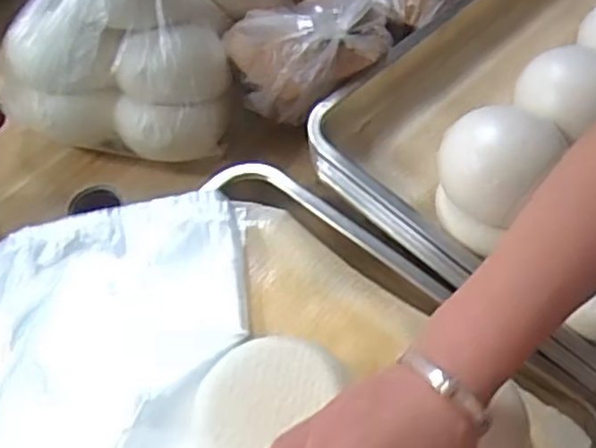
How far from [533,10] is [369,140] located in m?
0.270

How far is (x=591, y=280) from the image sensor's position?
356mm

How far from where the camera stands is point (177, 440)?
1.492 ft

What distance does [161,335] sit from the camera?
1.702 feet

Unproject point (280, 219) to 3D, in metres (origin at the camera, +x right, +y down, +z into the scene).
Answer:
(-0.012, -0.004, 0.575)

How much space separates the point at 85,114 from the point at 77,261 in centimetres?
17.6

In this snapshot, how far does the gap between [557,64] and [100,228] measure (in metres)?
0.396

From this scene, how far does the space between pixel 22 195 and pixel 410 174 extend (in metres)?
0.370

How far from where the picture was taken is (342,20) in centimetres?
59.1

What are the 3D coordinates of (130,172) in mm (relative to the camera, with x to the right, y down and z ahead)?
(-161, -52, 701)

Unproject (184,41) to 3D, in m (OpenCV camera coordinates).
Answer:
(-0.099, -0.167, 0.633)

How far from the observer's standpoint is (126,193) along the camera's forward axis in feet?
2.297

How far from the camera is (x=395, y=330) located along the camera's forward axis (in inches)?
20.26

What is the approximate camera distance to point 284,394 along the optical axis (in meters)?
0.429

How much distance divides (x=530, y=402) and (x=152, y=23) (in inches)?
18.04

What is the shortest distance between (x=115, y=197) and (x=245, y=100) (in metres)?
0.159

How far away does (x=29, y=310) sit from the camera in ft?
1.775

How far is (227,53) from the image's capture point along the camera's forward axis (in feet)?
2.196

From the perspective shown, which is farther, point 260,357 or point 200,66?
point 200,66
